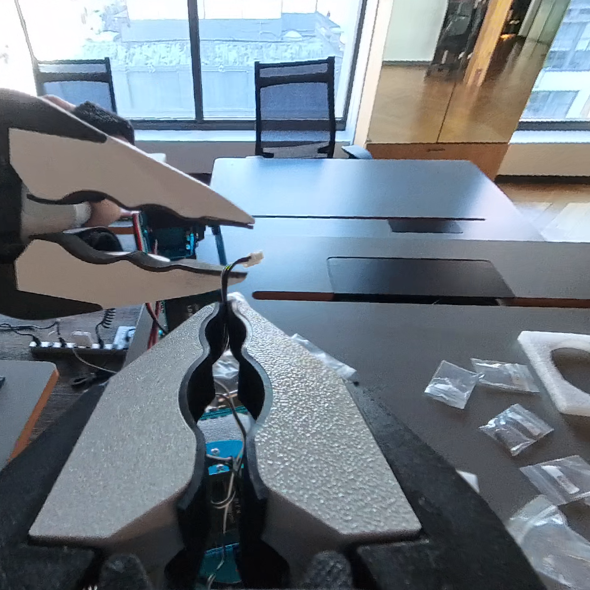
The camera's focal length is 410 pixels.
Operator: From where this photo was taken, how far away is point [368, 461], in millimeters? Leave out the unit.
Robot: 76
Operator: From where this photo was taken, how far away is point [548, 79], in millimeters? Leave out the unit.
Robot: 3592
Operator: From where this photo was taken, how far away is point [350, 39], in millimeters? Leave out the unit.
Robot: 3285
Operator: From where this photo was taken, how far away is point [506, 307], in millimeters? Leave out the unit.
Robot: 617
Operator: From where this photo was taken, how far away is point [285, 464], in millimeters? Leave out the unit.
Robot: 73
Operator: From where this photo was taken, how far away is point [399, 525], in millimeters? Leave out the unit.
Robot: 65
